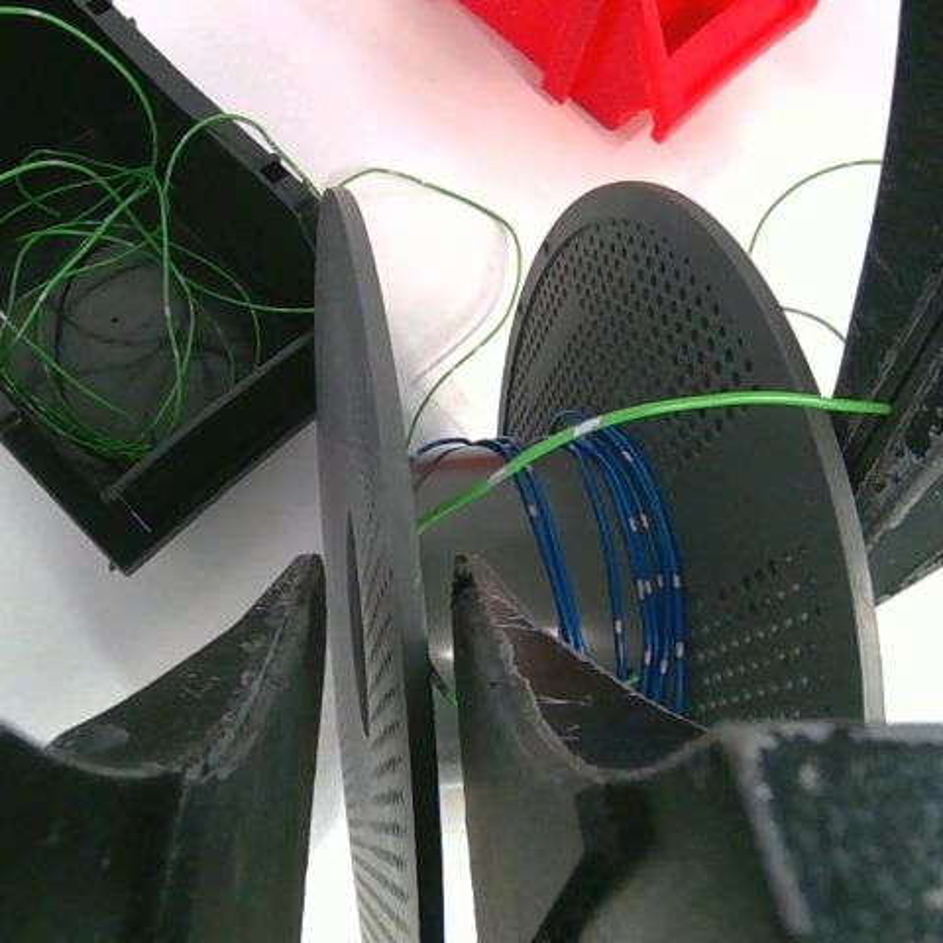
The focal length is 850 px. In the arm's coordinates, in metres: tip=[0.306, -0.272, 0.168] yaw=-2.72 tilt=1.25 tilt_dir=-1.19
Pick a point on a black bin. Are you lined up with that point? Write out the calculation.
Black bin: pixel (30, 97)
Going straight down, the gripper lands at: (388, 574)
Gap right in the picture ≈ -0.124 m
Gap up in the picture ≈ 0.212 m
Picture right, in the arm's axes = (cos(yaw), sin(yaw)) = (cos(-2.72), sin(-2.72)) = (-0.912, -0.409)
Picture up, in the arm's axes = (-sin(yaw), cos(yaw)) = (0.409, -0.912)
Move = gap right * picture right + gap up * picture up = -0.124 * (-0.912, -0.409) + 0.212 * (0.409, -0.912) = (0.200, -0.143) m
New position = tip + move = (0.306, -0.272) + (0.200, -0.143) = (0.506, -0.415) m
Length of the move = sqrt(0.200^2 + (-0.143)^2) = 0.246 m
Lined up (within 0.02 m)? 0.246 >= 0.02, so no
